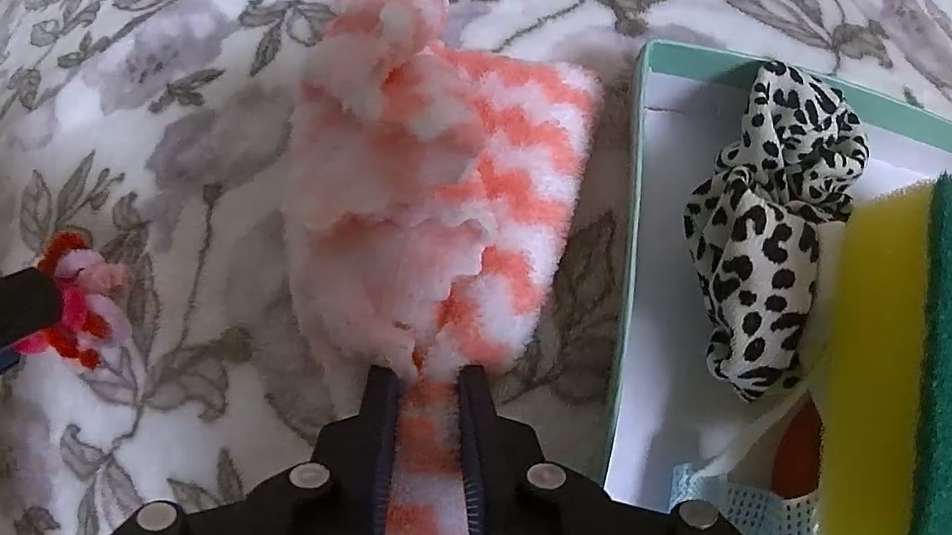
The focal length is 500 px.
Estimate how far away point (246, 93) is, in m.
0.181
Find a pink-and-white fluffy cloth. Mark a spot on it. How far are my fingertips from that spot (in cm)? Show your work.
Where the fingertips would meet: at (423, 387), depth ≈ 12.9 cm
Pink-and-white fluffy cloth: at (435, 166), depth ≈ 10.5 cm
Forward = object depth − fingertip depth = 10.5 − 12.9 = -2.4 cm
Right of the fingertips ≈ 0.2 cm
Down from the fingertips ≈ -5.4 cm
Straight-line distance = √(forward² + right² + down²) = √((-2.4)² + 0.2² + (-5.4)²) = 5.9 cm
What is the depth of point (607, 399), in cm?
12.0
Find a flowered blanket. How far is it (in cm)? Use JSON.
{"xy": [110, 81], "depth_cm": 19.7}
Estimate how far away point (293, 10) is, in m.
0.192
